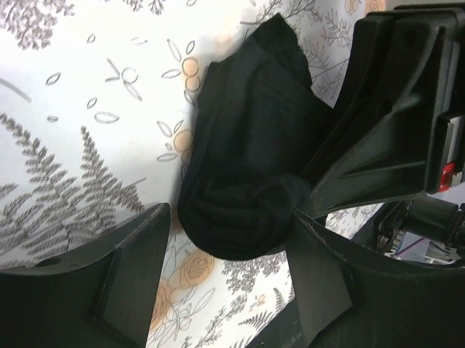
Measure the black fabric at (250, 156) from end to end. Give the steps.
Physical size ≈ 14.1 cm
Opposite edges: (225, 258), (284, 21)
Size in the image = √((284 - 225)² + (258 - 21)²) = 244 px
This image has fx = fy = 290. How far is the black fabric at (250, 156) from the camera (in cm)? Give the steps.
Distance from the camera = focal length × physical size / size in the image = 290 × 14.1 / 244 = 16.8 cm
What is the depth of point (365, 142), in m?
0.153
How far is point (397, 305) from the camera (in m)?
0.052
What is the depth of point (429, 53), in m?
0.126
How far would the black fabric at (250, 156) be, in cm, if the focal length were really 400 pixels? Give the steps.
Distance from the camera = focal length × physical size / size in the image = 400 × 14.1 / 244 = 23.1 cm
